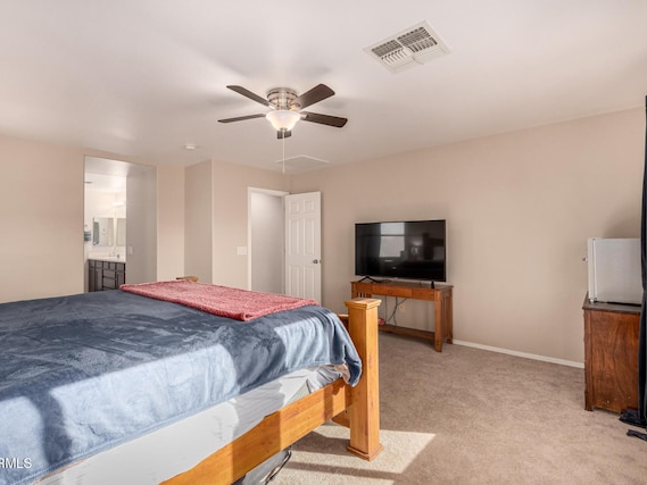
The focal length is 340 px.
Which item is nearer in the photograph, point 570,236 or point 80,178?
point 570,236

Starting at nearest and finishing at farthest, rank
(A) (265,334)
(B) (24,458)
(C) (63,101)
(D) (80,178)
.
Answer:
(B) (24,458) → (A) (265,334) → (C) (63,101) → (D) (80,178)

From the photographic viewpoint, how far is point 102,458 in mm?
1064

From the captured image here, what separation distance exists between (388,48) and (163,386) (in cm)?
218

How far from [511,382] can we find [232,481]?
2.61 m

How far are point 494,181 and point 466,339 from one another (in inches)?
73.3

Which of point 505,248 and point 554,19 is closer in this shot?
point 554,19

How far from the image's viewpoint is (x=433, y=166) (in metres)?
4.33

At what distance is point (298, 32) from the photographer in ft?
6.49

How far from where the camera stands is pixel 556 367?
3404 mm

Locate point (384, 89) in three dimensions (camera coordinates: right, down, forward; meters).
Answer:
(0.48, -1.20, 2.68)

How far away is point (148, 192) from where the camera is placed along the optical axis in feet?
17.4

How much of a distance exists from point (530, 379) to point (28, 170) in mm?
5675

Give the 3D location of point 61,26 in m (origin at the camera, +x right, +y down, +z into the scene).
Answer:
(-1.47, -1.21, 1.88)

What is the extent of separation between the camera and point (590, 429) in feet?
7.46

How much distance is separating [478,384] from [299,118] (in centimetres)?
267

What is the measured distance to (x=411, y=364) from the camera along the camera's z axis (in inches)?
137

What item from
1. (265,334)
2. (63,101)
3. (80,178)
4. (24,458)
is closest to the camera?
(24,458)

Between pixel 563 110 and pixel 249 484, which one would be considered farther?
pixel 563 110

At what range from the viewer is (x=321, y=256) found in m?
5.43

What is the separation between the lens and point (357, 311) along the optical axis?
2.01m

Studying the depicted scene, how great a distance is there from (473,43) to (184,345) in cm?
233

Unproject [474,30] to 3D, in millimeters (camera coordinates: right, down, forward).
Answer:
(866, -1221, 1987)
